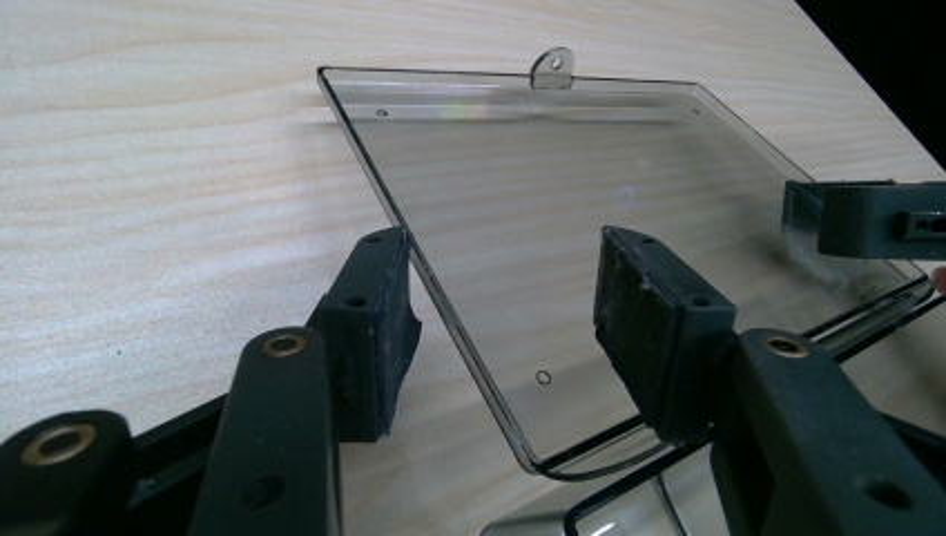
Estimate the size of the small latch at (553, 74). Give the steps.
Real span ≈ 1.5 cm
Opposite edges: (553, 50), (553, 88)
Span in the image = 88 − 50 = 38 px
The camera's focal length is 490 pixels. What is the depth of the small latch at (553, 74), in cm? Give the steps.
Distance = focal length × real span / span in the image = 490 × 1.5 / 38 = 19.3 cm
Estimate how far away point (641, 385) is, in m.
0.084
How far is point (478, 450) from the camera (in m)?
0.122
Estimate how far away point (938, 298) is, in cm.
16.3
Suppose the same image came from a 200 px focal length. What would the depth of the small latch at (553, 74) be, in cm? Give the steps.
Distance = focal length × real span / span in the image = 200 × 1.5 / 38 = 7.9 cm
